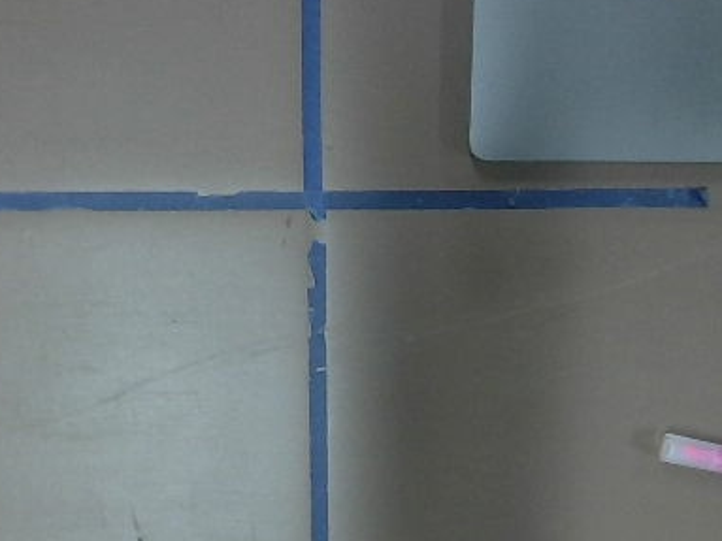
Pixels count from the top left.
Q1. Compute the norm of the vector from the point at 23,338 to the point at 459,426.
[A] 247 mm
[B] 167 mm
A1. [A]

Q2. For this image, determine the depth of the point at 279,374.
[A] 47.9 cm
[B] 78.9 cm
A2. [A]

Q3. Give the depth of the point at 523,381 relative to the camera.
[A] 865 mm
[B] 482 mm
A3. [B]

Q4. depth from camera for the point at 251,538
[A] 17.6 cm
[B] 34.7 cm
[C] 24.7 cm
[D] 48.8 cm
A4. [D]

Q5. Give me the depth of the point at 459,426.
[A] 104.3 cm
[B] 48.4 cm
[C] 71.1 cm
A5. [B]

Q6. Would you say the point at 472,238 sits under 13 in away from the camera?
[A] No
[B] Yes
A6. [A]

